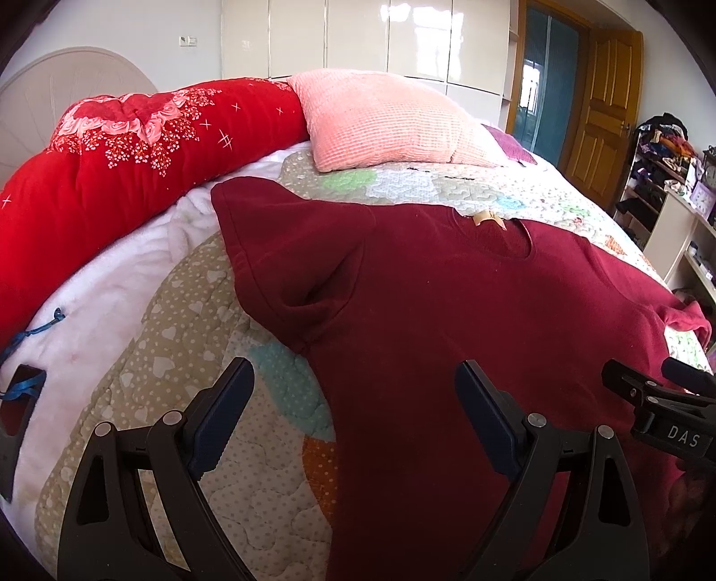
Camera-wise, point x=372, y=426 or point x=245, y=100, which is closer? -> point x=372, y=426
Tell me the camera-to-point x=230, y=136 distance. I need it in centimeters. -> 37.6
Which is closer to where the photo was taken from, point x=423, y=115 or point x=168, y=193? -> point x=168, y=193
